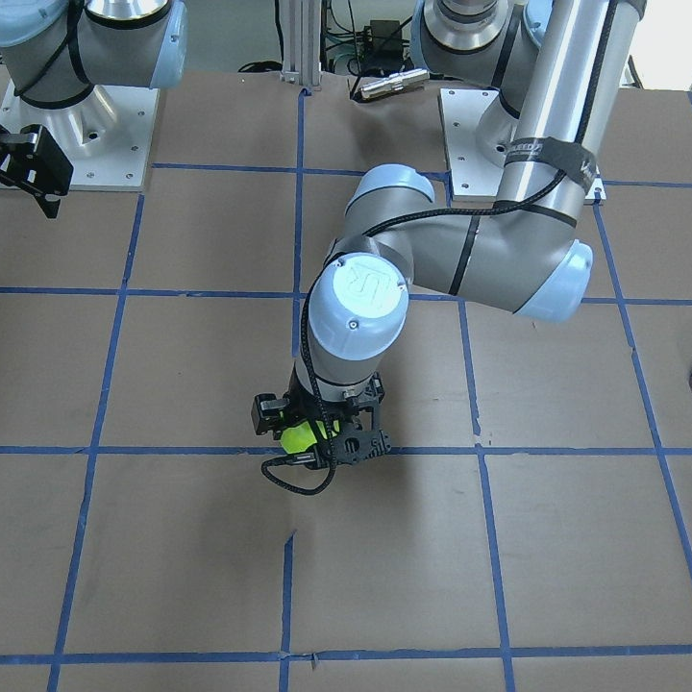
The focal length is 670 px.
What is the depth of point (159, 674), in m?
0.719
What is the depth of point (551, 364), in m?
0.938
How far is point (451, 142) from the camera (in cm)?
112.9
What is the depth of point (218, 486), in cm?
82.7
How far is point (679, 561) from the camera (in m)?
0.804
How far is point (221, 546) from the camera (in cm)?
79.4
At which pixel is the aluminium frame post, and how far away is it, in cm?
(301, 18), 108.2 cm
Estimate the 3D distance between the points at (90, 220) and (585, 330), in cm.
76.1
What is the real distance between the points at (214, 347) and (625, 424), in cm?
56.6
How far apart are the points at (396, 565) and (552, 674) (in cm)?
20.4
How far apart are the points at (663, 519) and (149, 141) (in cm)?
94.6
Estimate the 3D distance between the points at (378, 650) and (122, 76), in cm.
82.1
